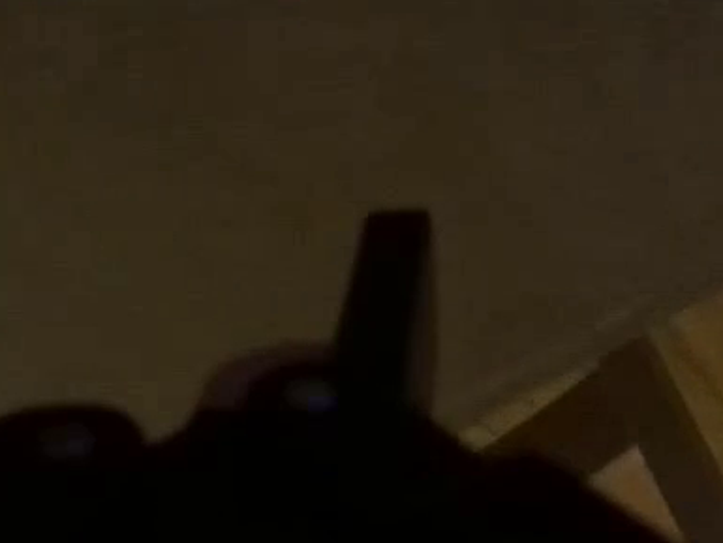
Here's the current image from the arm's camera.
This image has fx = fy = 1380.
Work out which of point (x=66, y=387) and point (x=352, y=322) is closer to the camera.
point (x=352, y=322)
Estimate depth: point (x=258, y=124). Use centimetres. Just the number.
21.0
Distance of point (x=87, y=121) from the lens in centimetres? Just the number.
20.1
